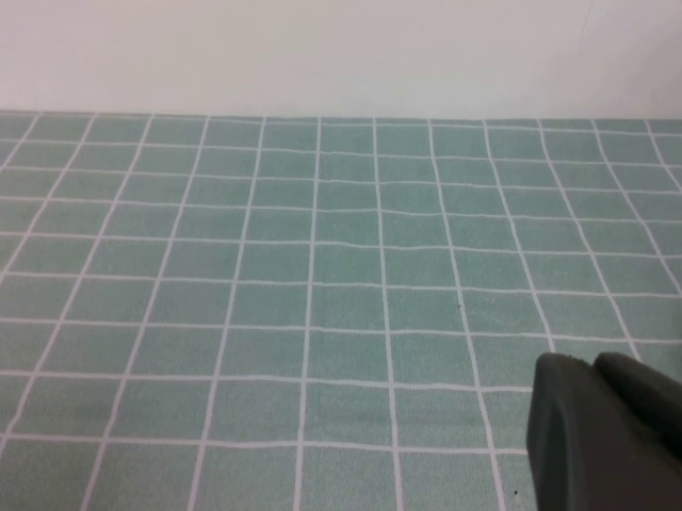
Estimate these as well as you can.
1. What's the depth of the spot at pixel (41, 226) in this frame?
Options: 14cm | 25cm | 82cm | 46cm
46cm
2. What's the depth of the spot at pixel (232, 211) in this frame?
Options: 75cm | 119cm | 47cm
47cm
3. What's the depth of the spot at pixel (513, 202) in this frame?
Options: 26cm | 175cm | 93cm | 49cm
49cm
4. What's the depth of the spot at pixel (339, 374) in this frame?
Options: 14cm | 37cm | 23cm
37cm
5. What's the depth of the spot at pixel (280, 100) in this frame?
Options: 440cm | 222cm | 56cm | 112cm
56cm
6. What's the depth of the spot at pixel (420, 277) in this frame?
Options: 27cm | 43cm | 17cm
43cm
